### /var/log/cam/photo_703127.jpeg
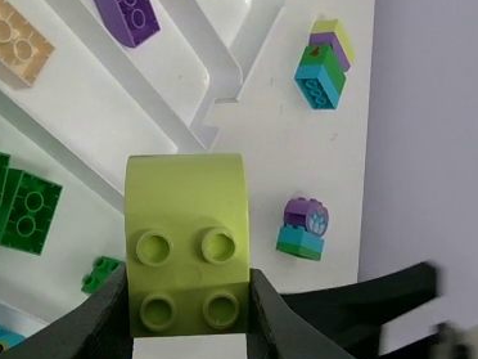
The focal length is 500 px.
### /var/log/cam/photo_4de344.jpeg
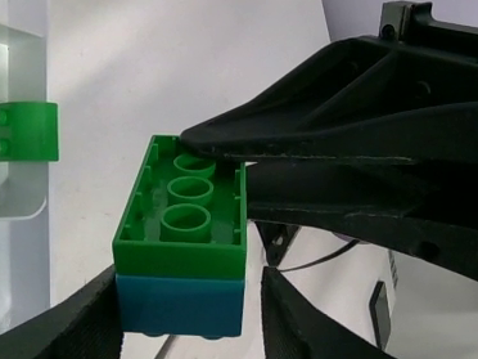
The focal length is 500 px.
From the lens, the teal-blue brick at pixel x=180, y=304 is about 125 millimeters away.
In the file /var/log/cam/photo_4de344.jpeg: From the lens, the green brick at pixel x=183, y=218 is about 129 millimeters away.
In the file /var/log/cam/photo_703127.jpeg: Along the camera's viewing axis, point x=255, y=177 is 563 millimeters out.
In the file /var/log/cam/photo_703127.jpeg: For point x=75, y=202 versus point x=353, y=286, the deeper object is point x=75, y=202.
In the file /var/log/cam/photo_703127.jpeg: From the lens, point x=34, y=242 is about 312 millimeters away.
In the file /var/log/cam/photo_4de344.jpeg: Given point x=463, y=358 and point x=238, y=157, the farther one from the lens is point x=463, y=358.
